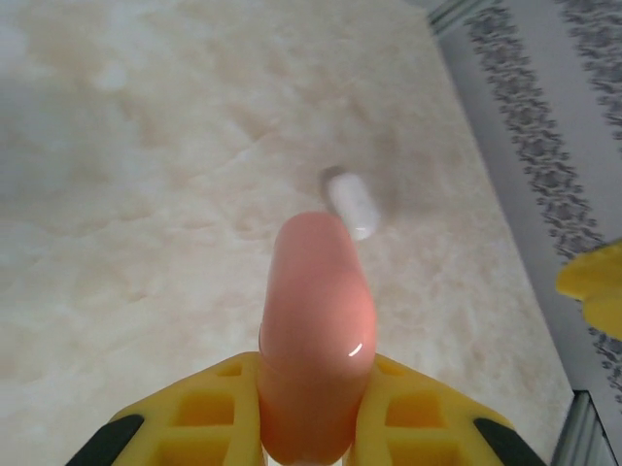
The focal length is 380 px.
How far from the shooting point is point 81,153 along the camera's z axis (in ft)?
0.678

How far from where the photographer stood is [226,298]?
241 mm

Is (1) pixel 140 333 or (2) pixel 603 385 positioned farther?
(2) pixel 603 385

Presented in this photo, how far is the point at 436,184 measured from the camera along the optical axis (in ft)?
1.634

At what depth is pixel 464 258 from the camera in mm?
488

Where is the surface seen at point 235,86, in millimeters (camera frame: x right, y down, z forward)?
(-54, -118, 301)

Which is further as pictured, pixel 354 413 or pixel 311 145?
pixel 311 145

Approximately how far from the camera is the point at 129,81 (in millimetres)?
240

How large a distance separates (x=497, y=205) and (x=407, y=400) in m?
0.650

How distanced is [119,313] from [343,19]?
1.399 ft

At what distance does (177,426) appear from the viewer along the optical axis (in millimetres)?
64

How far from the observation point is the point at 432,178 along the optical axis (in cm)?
49.7

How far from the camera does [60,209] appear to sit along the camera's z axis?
0.192 metres

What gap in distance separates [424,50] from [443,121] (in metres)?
0.134

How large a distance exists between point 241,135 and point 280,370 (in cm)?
25.1

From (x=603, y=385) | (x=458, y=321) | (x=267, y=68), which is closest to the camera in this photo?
(x=267, y=68)

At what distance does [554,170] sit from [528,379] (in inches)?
14.04

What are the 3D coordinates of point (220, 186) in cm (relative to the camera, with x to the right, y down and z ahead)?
(-5.8, -3.4, 26.3)

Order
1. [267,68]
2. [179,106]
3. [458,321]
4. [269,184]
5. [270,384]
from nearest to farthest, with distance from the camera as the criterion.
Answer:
[270,384] → [179,106] → [269,184] → [267,68] → [458,321]

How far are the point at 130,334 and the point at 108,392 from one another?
0.095ft

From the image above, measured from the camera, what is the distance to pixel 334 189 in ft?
1.071

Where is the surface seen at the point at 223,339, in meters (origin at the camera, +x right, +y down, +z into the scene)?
(-0.049, 0.062, 0.231)

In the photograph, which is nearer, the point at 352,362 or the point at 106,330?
the point at 352,362
